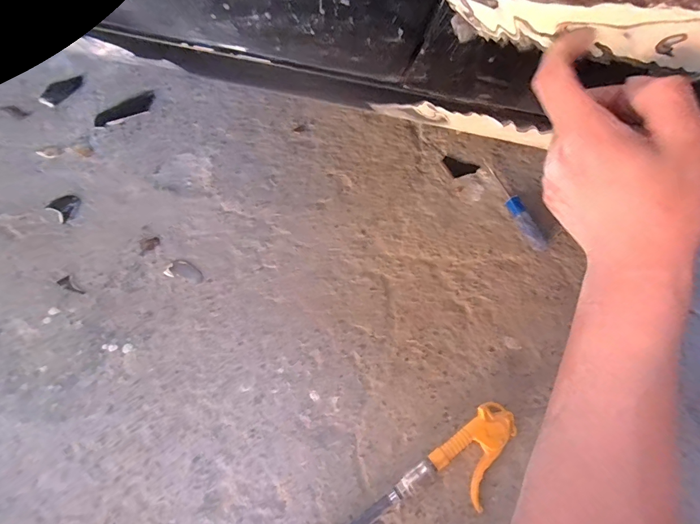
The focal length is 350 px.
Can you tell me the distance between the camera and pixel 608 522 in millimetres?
167

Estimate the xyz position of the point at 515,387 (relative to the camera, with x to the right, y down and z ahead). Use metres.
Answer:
(0.237, 0.179, 0.493)

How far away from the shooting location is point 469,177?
2.040 ft

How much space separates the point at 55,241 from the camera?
546mm

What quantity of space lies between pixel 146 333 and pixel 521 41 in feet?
1.800

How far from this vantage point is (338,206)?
58.9cm

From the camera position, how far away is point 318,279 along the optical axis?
0.536 meters

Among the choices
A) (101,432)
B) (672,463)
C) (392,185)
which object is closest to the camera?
(672,463)

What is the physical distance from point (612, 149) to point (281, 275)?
1.429 ft

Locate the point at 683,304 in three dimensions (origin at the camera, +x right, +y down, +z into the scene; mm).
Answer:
(171, 22, 178)

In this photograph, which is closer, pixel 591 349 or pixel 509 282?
pixel 591 349

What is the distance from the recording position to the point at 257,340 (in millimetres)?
502

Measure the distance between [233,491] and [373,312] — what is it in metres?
0.293

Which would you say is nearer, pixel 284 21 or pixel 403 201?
pixel 284 21

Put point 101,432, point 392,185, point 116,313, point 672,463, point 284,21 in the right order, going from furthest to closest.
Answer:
point 392,185 > point 116,313 > point 101,432 > point 284,21 > point 672,463

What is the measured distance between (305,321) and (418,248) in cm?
21.7

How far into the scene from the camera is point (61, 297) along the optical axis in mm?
512

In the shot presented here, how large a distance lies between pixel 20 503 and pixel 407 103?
64.6cm

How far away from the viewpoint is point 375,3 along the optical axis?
0.732ft

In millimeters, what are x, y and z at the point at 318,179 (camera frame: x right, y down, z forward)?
(-56, -143, 602)

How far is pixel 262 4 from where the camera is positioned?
0.241 metres

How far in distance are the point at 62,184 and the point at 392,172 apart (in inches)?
22.03

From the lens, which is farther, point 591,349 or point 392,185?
point 392,185
